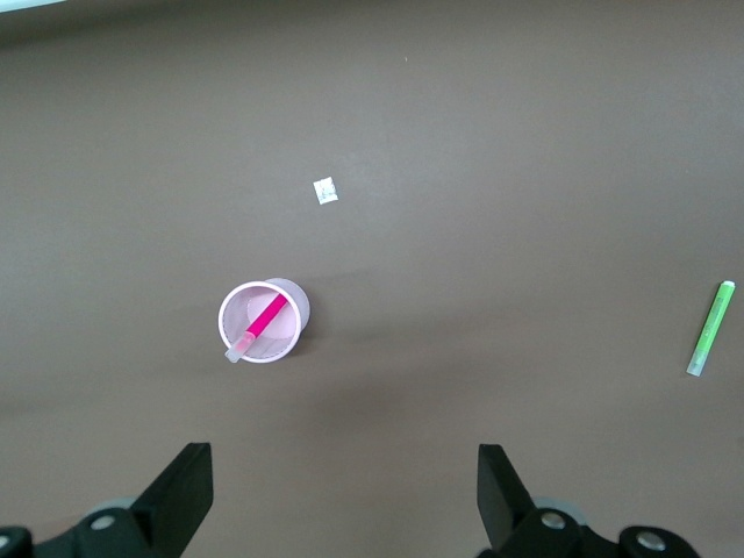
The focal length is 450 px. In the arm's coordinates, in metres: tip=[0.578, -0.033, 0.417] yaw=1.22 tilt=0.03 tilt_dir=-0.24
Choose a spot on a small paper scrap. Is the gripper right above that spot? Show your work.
Small paper scrap: at (323, 190)
Going straight down, the gripper lands at: (366, 293)
Offset right in the image ≈ -0.052 m
Offset up in the image ≈ 0.132 m
Image right, in the arm's axes = (cos(yaw), sin(yaw)) = (cos(1.22), sin(1.22)) = (0.344, 0.939)
Image up, in the arm's axes = (-sin(yaw), cos(yaw)) = (-0.939, 0.344)
Move = offset right · image right + offset up · image up = -0.052 · (0.344, 0.939) + 0.132 · (-0.939, 0.344) = (-0.142, -0.003) m
Target = tip + move = (0.578, -0.033) + (-0.142, -0.003) = (0.436, -0.036) m
Distance to move = √((-0.142)² + (-0.003)²) = 0.142 m
Lined up (within 0.02 m)? 0.142 ≥ 0.02, so no
